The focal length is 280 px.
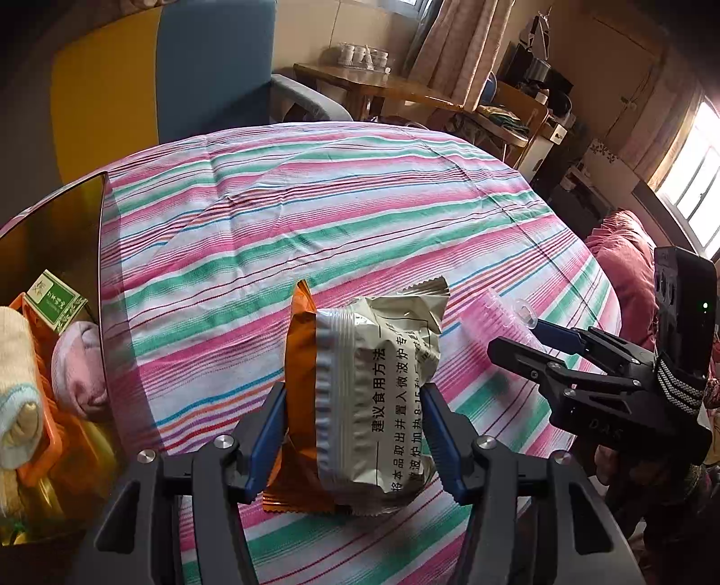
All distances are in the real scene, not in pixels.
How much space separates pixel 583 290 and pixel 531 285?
0.442ft

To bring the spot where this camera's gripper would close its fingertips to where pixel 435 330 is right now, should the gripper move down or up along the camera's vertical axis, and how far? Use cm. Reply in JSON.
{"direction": "up", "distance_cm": 2.7}

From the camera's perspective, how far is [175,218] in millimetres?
204

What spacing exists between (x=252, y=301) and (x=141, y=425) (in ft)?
0.36

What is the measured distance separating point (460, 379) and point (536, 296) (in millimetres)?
158

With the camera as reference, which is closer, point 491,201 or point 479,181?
point 491,201

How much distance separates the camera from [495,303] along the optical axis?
18.1 cm

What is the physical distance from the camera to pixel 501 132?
1.10m

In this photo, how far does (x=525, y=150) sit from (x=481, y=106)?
20.22 inches

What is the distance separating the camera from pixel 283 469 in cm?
10.5

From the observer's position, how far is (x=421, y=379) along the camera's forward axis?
4.46 inches

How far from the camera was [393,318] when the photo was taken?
12.4 cm

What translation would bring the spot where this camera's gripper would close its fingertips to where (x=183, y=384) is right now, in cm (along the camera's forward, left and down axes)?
(0.4, 9.8, 0.5)

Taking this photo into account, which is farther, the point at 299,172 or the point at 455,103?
the point at 455,103

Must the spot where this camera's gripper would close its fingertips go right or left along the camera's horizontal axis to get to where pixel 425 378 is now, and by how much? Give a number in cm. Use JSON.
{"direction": "right", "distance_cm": 3.1}

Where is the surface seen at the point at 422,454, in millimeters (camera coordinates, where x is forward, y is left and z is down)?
(104, -29, 59)

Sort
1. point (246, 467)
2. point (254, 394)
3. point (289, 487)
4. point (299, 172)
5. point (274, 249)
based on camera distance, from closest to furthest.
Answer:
1. point (246, 467)
2. point (289, 487)
3. point (254, 394)
4. point (274, 249)
5. point (299, 172)

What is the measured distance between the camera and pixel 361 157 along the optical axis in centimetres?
33.3

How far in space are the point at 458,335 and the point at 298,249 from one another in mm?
140

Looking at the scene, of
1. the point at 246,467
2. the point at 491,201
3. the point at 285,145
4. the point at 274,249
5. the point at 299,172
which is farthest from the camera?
the point at 491,201

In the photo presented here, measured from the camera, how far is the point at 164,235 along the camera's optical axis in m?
0.19

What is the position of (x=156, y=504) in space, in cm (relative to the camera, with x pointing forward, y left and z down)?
(4.5, 5.1, 4.9)

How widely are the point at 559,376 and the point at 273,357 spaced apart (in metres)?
0.16

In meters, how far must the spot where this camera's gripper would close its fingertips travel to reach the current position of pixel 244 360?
0.07

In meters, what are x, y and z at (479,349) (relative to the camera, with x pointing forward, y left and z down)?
(0.191, -0.094, 0.027)

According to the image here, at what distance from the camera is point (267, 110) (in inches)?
27.48
